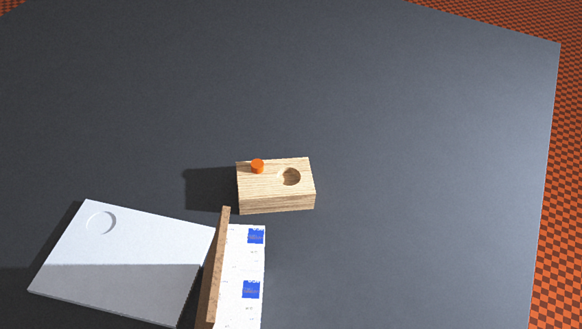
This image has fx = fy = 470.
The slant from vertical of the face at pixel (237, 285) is 90°.
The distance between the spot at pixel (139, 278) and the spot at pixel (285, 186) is 25 cm.
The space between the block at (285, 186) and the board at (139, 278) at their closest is 5 cm.
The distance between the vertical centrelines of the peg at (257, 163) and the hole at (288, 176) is 5 cm.
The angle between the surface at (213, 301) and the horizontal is 12°.
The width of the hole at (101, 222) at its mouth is 4 cm.
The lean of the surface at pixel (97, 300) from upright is 90°.
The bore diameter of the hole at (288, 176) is 4 cm.
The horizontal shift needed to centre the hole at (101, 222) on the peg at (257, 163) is 24 cm.
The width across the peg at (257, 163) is 2 cm.
